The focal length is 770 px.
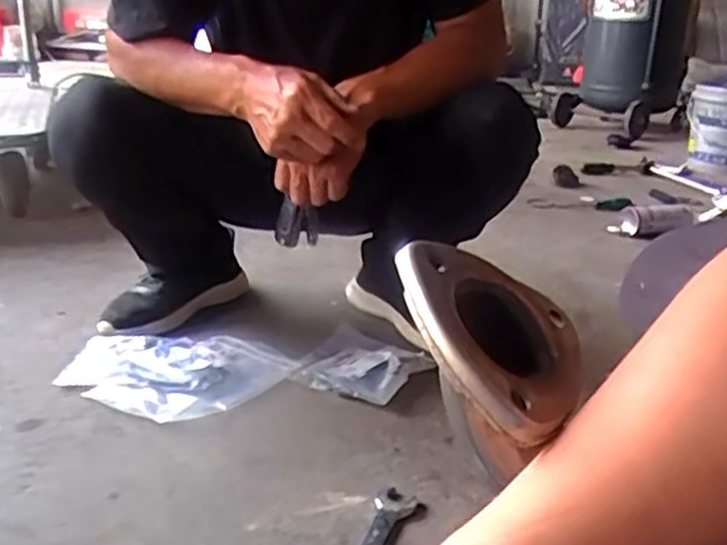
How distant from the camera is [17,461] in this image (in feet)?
2.56

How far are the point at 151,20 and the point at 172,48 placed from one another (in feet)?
0.14

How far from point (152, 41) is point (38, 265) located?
596 millimetres

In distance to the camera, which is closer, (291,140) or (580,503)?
(580,503)

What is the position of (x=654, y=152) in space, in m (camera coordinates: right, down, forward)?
(1.022, -0.420, 2.686)

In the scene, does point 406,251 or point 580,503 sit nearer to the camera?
point 580,503

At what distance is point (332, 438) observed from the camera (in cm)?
84.3

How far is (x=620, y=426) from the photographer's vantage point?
0.33 meters

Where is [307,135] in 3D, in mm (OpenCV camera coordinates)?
(-56, -136, 761)

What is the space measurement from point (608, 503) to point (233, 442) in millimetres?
568

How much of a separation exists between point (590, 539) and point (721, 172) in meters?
2.21

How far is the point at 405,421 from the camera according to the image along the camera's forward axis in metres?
0.89

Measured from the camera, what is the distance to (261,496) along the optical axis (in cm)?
74.3

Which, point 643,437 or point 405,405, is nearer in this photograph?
point 643,437

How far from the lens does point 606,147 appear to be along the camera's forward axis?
8.994ft

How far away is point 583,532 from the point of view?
0.31 m

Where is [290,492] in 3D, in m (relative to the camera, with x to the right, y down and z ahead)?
(-0.072, 0.216, 0.751)

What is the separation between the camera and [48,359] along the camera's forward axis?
1.00 m

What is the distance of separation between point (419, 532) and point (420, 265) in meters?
0.41

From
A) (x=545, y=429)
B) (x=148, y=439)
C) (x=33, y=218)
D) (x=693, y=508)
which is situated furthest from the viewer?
(x=33, y=218)

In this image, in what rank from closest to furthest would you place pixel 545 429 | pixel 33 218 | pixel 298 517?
pixel 545 429 → pixel 298 517 → pixel 33 218

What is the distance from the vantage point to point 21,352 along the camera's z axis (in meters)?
1.02

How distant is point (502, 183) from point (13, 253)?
93.8cm
